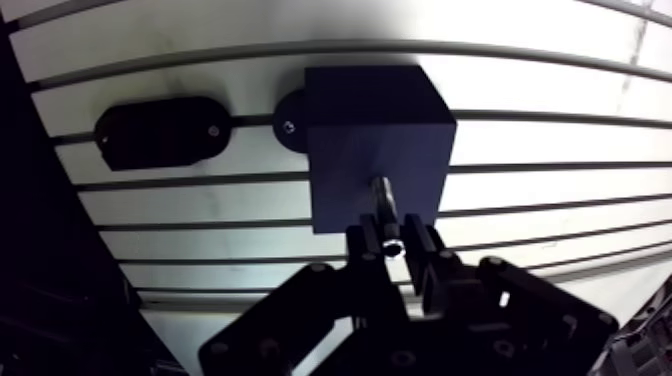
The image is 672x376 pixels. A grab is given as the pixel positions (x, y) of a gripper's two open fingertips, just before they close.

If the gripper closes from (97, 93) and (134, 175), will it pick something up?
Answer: Yes

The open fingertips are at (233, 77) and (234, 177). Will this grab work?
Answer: No

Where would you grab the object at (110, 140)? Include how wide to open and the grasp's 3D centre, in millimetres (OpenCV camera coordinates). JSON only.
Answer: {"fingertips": [[104, 86], [130, 178]], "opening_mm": 81, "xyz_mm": [-146, -41, 247]}

